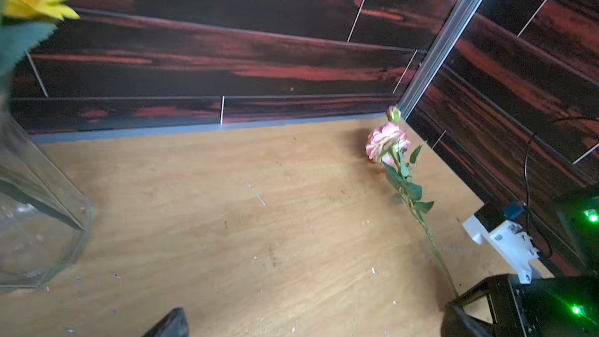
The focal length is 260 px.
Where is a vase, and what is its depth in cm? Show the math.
Location: (14, 216)
Edge pixels: (14, 120), (14, 289)
Span in the image = 289 - 120 = 169 px
Real span ~ 12.8 cm
Depth = focal length * real span / span in the image = 260 * 12.8 / 169 = 19.7 cm
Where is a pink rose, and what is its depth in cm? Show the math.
Location: (388, 137)
Edge pixels: (372, 160), (400, 128)
Span in the image = sqrt((400 - 372)**2 + (160 - 128)**2) = 43 px
Real span ~ 7.5 cm
Depth = focal length * real span / span in the image = 260 * 7.5 / 43 = 45.3 cm
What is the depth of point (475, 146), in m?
0.607
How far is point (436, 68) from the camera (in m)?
0.647
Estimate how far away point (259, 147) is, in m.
0.454
